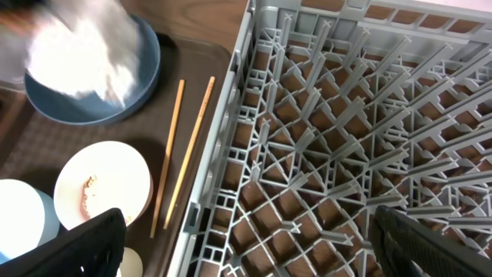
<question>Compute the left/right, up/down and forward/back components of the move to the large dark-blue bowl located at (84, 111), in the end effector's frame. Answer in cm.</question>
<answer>Left 25.3 cm / down 5.5 cm / forward 30.0 cm.</answer>
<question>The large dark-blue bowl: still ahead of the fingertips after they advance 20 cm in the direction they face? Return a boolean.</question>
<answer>True</answer>
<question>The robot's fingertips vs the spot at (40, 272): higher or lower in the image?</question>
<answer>Higher.</answer>
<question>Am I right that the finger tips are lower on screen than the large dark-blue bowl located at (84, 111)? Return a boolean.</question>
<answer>True.</answer>
